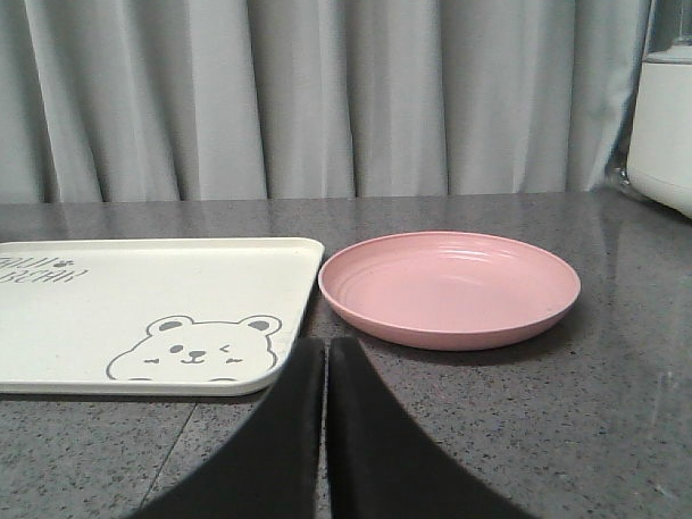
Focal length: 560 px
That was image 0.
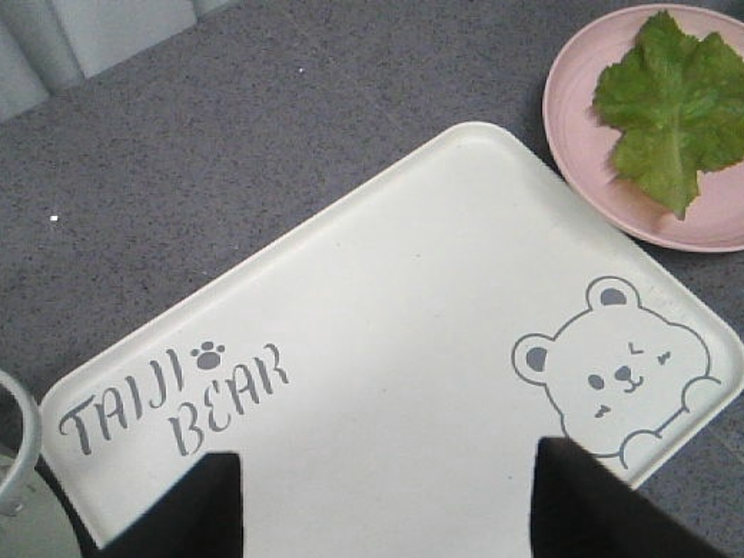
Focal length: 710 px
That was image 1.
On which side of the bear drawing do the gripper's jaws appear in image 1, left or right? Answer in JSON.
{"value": "left"}
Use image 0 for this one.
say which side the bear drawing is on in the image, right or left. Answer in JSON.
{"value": "left"}
